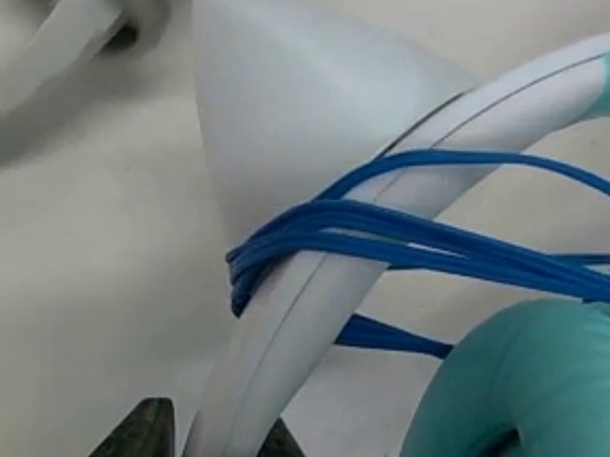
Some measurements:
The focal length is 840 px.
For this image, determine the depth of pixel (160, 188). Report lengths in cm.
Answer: about 25.9 cm
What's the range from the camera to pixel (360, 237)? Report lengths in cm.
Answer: about 11.3 cm
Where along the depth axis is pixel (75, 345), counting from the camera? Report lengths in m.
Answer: about 0.241 m
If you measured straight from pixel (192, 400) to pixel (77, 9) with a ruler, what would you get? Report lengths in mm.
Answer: about 121 mm
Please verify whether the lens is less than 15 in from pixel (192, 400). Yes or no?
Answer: yes
